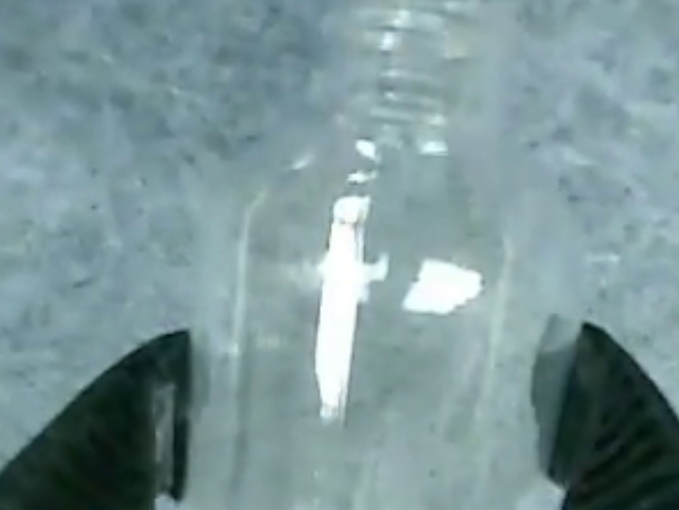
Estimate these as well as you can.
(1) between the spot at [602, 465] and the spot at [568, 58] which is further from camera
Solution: spot at [568, 58]
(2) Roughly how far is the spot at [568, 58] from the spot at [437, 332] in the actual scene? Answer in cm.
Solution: 3.9
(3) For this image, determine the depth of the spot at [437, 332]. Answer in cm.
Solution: 13.4
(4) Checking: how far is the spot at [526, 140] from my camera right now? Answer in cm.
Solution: 12.7
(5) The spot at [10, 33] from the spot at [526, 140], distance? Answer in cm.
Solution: 6.7
